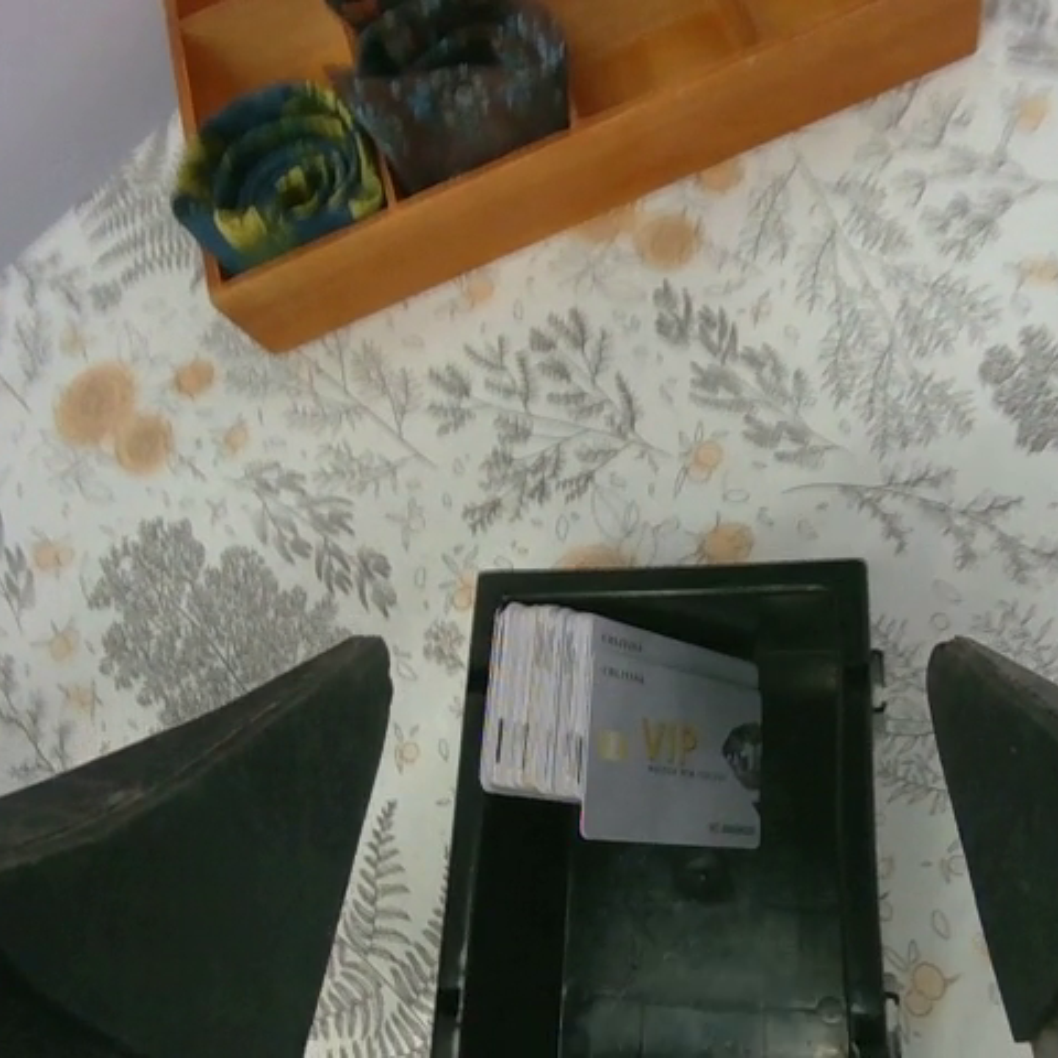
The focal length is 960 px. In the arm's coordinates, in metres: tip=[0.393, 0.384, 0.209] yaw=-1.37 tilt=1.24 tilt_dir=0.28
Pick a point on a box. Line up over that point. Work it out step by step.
Box: at (624, 948)
Going straight down, the gripper lands at: (792, 786)
Gap right in the image ~ -0.061 m
Gap up in the image ~ -0.053 m
Image right, in the arm's axes = (cos(yaw), sin(yaw)) = (cos(-1.37), sin(-1.37)) = (0.199, -0.980)
Image up, in the arm's axes = (-sin(yaw), cos(yaw)) = (0.980, 0.199)
Move = gap right * image right + gap up * image up = -0.061 * (0.199, -0.980) + (-0.053) * (0.980, 0.199) = (-0.064, 0.049) m
Goal = tip + move = (0.393, 0.384) + (-0.064, 0.049) = (0.329, 0.433) m
Length of the move = sqrt((-0.064)**2 + 0.049**2) = 0.081 m
Lined up already (within 0.02 m)? 0.081 >= 0.02, so no
